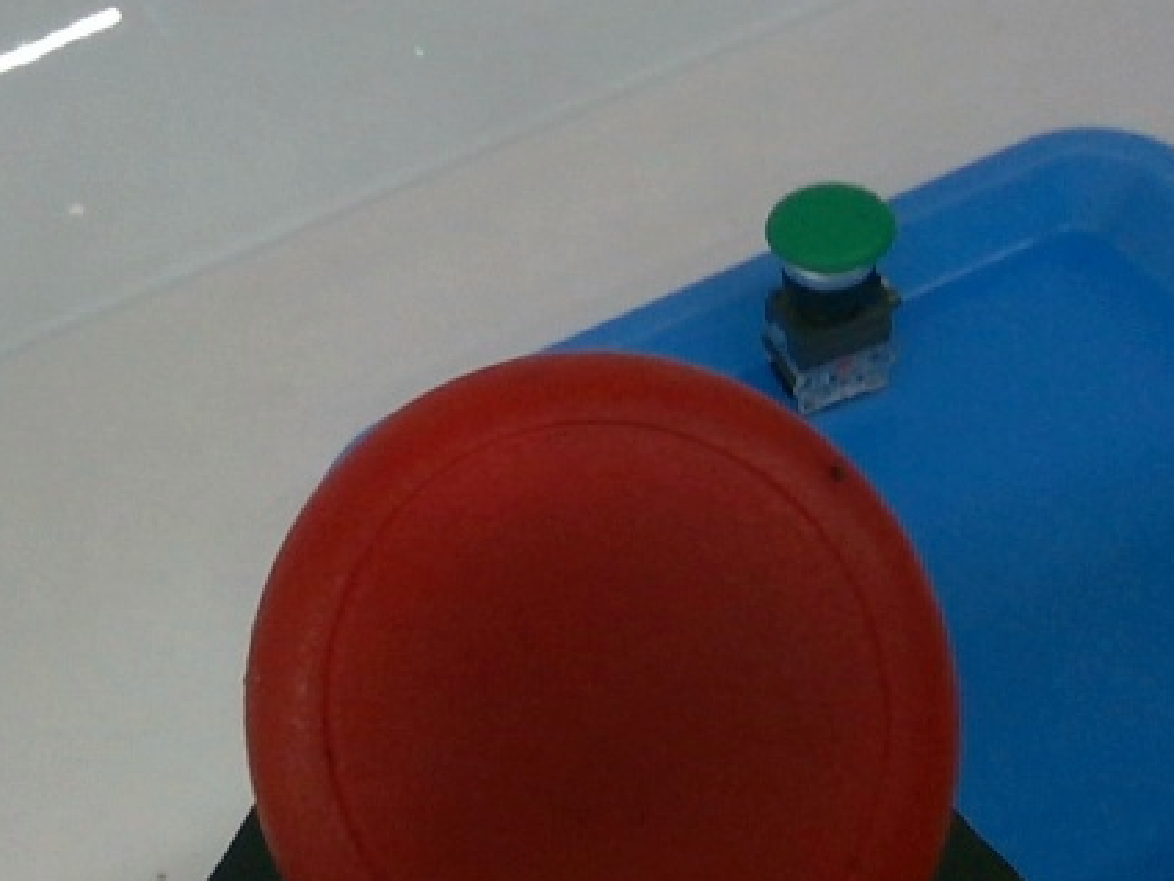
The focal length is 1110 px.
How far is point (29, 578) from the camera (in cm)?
43.2
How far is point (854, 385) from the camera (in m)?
0.38
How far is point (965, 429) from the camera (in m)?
0.37
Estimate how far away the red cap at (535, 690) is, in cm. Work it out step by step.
Physical size ≈ 4.0 cm
Opposite edges: (247, 690), (957, 690)
Size in pixels = 957 - 247 = 710 px
Distance = focal length · physical size / size in pixels = 1110 · 4.0 / 710 = 6.3 cm
